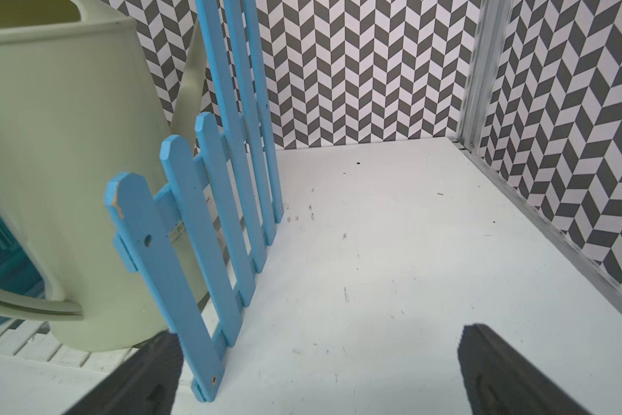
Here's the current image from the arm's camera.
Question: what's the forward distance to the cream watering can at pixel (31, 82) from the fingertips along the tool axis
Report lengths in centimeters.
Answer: I'd say 7.9 cm.

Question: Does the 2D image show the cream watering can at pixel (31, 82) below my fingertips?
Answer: No.

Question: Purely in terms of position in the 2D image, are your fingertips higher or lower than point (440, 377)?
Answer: In the 2D image, the fingertips appear higher than point (440, 377).

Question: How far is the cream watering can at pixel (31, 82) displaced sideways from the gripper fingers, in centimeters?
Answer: From here, 13.2 cm to the left.

